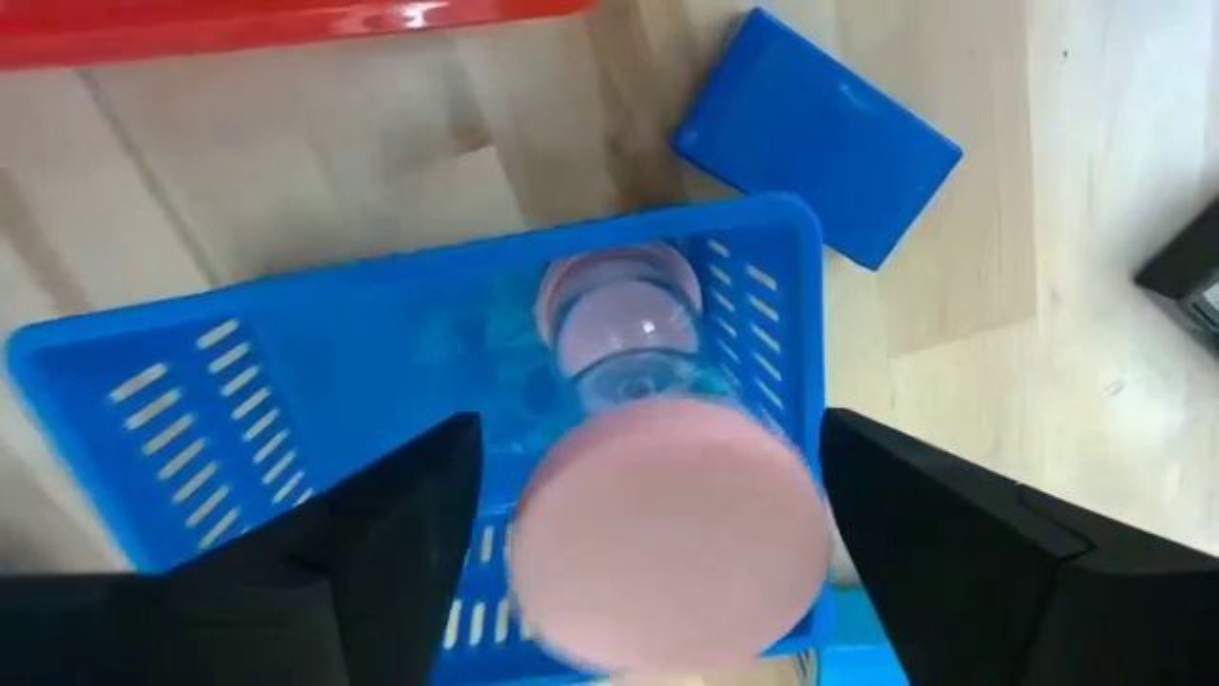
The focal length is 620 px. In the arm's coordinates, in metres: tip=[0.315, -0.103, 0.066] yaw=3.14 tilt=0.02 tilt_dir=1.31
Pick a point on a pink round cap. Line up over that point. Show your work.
Pink round cap: at (667, 544)
Spot straight below the gripper: (666, 443)
Offset right in the image ≈ -0.002 m
Offset up in the image ≈ 0.001 m
Image right, in the arm's axes = (cos(yaw), sin(yaw)) = (cos(3.14), sin(3.14)) = (-1.000, 0.002)
Image up, in the arm's axes = (-sin(yaw), cos(yaw)) = (-0.002, -1.000)
Move = offset right × image right + offset up × image up = -0.002 × (-1.000, 0.002) + 0.001 × (-0.002, -1.000) = (0.002, -0.001) m
Goal = tip + move = (0.315, -0.103) + (0.002, -0.001) = (0.317, -0.104) m
Length of the move = √(0.002² + (-0.001)²) = 0.002 m
Already lined up (within 0.02 m)? 0.002 < 0.02, so yes
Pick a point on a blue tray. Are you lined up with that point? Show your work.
Blue tray: at (288, 343)
Spot straight below the gripper: (666, 443)
Offset right in the image ≈ -0.101 m
Offset up in the image ≈ -0.008 m (measured parallel to the ground, though from here the point appears above the landing spot)
Image right, in the arm's axes = (cos(yaw), sin(yaw)) = (cos(3.14), sin(3.14)) = (-1.000, 0.002)
Image up, in the arm's axes = (-sin(yaw), cos(yaw)) = (-0.002, -1.000)
Move = offset right × image right + offset up × image up = -0.101 × (-1.000, 0.002) + (-0.008) × (-0.002, -1.000) = (0.101, 0.008) m
Goal = tip + move = (0.315, -0.103) + (0.101, 0.008) = (0.416, -0.095) m
Length of the move = √(0.101² + 0.008²) = 0.101 m
Lined up (within 0.02 m)? 0.101 ≥ 0.02, so no
